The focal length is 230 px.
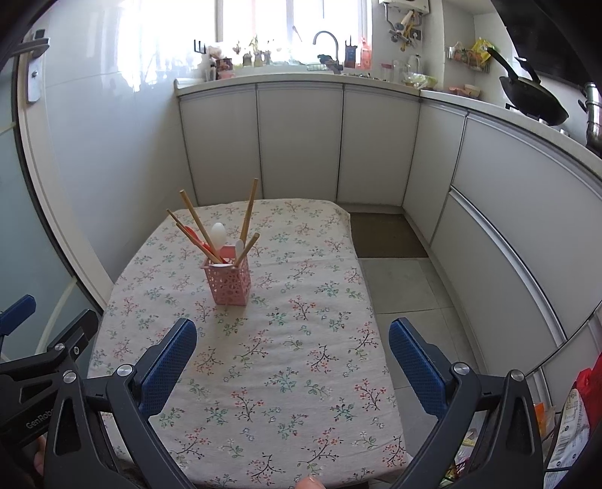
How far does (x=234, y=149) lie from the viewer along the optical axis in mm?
1064

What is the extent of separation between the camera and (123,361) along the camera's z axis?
1.102ft

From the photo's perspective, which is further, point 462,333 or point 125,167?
point 462,333

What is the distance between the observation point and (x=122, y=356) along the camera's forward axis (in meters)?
0.344

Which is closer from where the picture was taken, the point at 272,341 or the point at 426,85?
the point at 272,341

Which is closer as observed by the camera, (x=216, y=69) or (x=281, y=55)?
(x=216, y=69)

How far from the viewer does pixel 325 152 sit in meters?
1.072

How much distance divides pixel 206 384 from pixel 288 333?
179 millimetres

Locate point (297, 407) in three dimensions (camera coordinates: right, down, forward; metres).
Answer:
(0.006, 0.244, 0.309)

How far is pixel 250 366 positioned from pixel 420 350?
0.347 metres

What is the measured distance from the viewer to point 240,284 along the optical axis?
0.424 m

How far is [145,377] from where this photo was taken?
65mm

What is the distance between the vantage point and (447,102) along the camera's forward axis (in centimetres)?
64.4

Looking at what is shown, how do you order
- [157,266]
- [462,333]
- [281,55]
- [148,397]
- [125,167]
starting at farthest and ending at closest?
[281,55]
[462,333]
[125,167]
[157,266]
[148,397]

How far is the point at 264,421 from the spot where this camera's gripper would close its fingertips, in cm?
28.0

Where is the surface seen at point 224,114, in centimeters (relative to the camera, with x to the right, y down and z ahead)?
(-33.8, -68.1, 94.2)

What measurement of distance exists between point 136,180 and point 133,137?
0.555ft

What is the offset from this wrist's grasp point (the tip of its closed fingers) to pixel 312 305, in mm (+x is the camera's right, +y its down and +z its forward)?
(37, 67, 331)

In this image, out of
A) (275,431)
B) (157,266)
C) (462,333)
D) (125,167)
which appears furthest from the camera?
(462,333)

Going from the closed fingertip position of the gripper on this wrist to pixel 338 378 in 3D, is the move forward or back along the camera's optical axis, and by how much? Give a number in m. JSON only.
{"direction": "forward", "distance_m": 0.215}

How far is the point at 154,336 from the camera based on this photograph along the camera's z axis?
39.4 centimetres

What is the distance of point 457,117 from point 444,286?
73.0 cm

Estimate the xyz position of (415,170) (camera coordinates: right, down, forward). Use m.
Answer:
(0.645, -0.444, 1.047)

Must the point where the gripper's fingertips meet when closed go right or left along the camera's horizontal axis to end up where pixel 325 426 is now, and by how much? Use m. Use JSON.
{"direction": "right", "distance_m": 0.047}

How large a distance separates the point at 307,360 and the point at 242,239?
0.820ft

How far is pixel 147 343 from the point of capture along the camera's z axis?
378 mm

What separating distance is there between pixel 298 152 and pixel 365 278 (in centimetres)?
68.6
